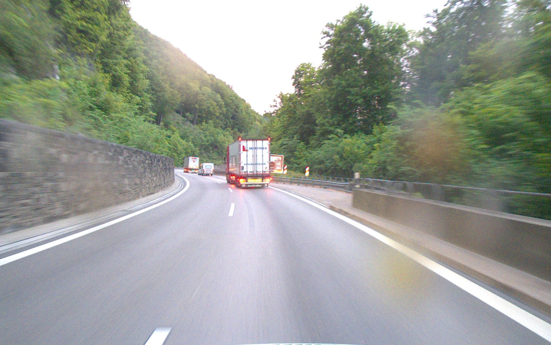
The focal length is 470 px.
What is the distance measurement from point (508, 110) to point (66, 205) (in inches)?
710

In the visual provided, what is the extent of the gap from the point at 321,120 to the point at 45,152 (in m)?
59.2

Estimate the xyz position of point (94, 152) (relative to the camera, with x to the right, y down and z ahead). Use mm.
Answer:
(-6721, -723, 17467)

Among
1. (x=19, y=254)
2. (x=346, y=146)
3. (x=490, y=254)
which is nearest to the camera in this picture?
(x=490, y=254)

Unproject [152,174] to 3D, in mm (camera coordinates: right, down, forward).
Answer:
(-7648, 110, 29139)

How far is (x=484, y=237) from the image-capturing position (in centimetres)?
802

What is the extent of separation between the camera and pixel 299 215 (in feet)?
53.3

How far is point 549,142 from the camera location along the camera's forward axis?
1694cm

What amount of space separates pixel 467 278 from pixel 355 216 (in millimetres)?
8346

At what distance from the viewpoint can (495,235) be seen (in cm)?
768

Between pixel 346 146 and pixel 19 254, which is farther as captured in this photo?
pixel 346 146

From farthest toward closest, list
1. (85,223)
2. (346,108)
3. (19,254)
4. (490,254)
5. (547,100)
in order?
(346,108)
(547,100)
(85,223)
(19,254)
(490,254)

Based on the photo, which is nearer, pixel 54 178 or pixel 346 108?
pixel 54 178

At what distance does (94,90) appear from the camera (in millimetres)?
33146

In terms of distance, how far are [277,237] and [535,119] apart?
11.1 m

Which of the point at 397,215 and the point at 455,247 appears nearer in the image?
the point at 455,247

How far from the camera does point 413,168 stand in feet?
99.8

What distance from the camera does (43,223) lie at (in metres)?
12.8

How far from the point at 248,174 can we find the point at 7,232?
26.6 meters

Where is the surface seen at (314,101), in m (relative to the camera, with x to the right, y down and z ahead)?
(6.43, -11.18, 76.75)

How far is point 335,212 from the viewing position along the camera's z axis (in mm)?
17165

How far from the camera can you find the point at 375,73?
69.8 meters

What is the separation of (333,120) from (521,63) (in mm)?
54586
